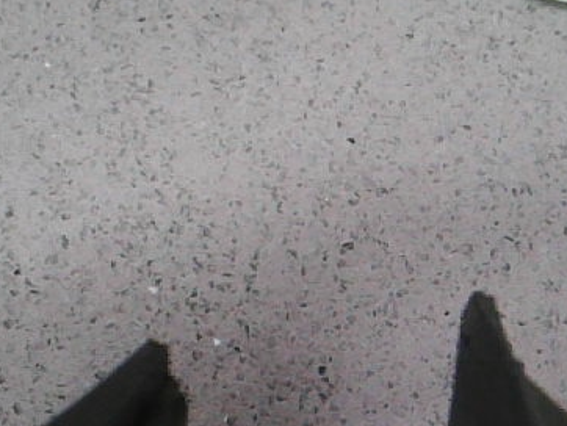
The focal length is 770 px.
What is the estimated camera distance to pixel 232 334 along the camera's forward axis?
24.4cm

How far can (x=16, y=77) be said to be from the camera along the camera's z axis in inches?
10.57

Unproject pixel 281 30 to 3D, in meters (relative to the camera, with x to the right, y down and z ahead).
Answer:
(-0.001, -0.065, 0.277)

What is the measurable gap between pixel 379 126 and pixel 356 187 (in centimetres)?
2.4

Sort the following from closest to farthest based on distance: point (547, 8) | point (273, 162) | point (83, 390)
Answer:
point (83, 390) → point (273, 162) → point (547, 8)

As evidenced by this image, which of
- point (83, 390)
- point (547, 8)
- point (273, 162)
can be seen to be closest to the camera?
point (83, 390)

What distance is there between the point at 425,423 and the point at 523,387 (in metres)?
0.145

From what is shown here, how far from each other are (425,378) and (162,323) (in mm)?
85

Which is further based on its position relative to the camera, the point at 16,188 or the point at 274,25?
the point at 274,25

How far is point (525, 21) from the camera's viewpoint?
0.280 meters

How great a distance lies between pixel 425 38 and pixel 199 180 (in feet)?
0.318

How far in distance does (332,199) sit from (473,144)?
0.176 ft

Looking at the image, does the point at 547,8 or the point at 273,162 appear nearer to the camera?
the point at 273,162

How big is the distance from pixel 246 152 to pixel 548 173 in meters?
0.105

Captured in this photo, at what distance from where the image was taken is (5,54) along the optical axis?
0.271 m

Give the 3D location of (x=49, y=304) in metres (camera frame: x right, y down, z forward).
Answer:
(-0.073, 0.029, 0.245)

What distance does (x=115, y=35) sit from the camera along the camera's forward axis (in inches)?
10.81

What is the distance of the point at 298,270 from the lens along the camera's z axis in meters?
0.250

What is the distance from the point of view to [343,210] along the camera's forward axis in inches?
10.12

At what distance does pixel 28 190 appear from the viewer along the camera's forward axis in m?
0.256

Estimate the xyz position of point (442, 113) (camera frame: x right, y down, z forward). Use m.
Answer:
(0.056, -0.035, 0.268)

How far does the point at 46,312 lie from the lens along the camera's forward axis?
0.244 m
